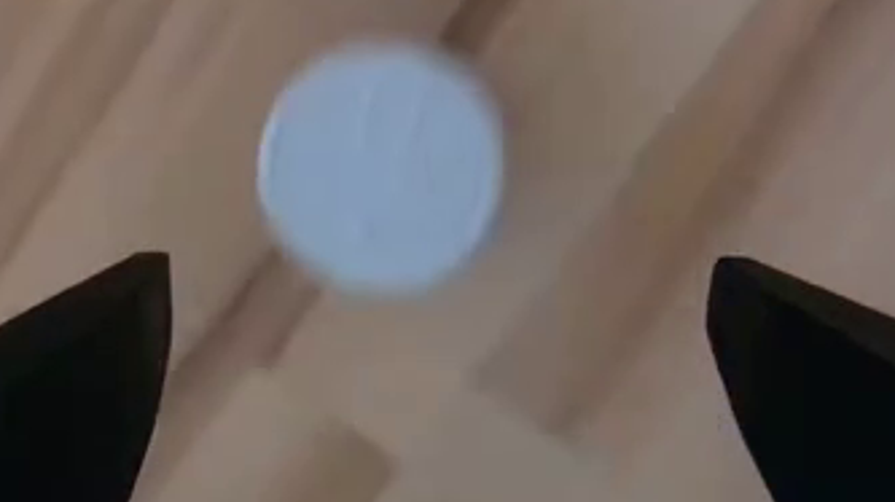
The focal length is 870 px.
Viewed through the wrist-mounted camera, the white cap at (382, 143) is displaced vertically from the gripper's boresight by 1.2 cm up.
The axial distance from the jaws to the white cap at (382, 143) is 2.7 cm.
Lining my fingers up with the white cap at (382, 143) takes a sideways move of 1.0 cm left.
